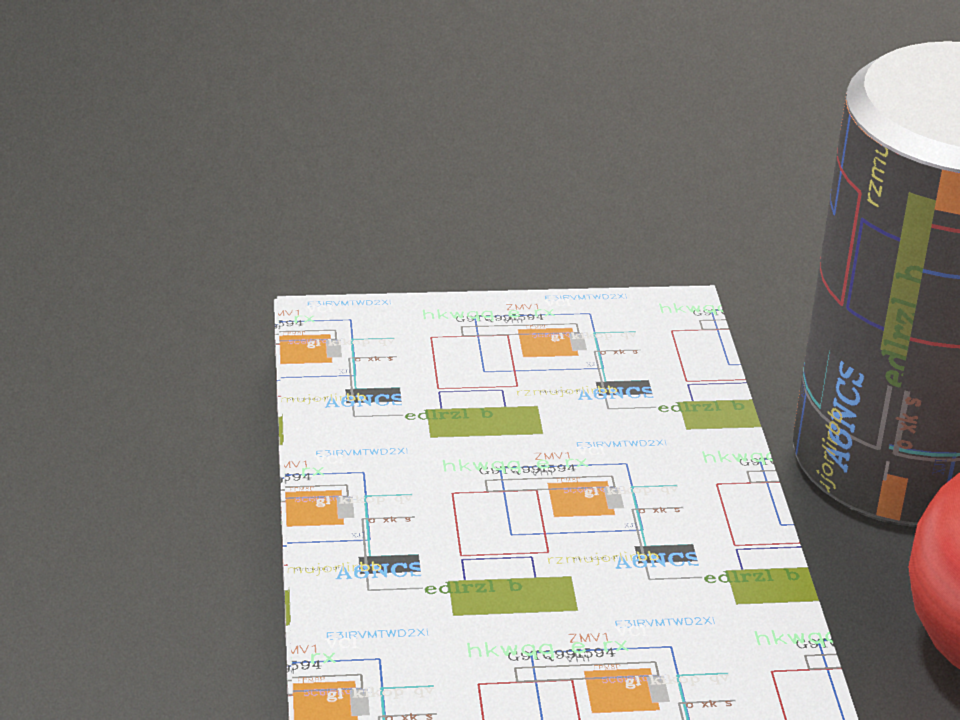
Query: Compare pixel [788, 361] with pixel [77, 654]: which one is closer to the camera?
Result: pixel [77, 654]
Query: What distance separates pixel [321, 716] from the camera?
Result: 50.5 centimetres
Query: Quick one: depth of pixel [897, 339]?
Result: 56.2 centimetres
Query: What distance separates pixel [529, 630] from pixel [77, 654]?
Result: 11.7 centimetres
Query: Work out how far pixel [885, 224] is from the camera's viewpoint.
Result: 54.7 centimetres
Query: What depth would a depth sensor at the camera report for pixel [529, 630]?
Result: 53.2 centimetres
